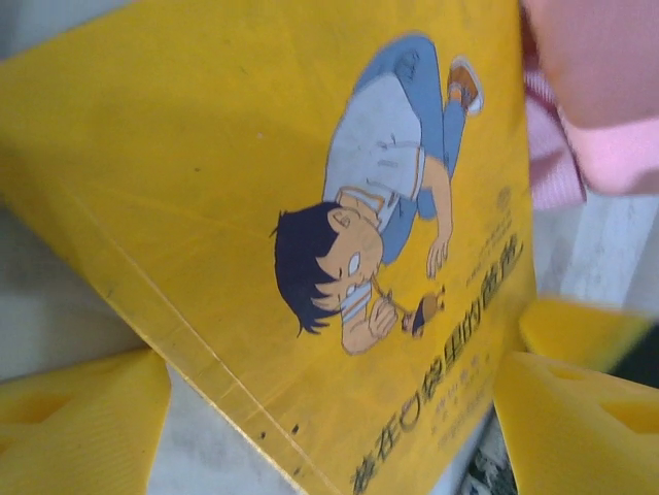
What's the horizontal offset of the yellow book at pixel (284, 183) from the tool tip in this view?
1.1 centimeters left
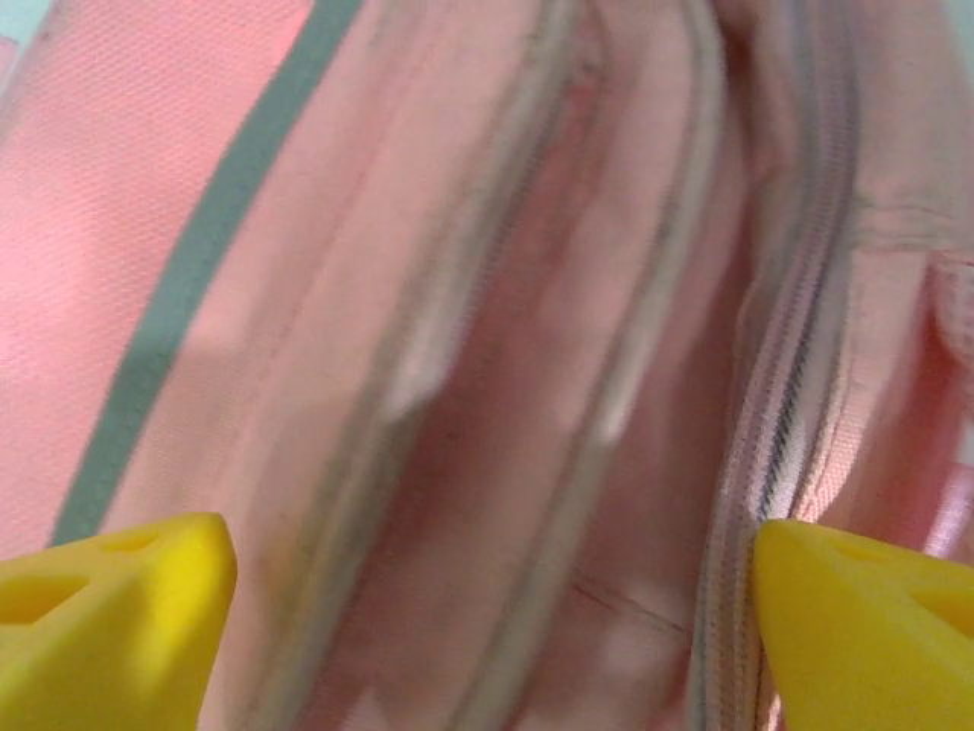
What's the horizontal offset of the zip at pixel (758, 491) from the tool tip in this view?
4.3 centimeters right
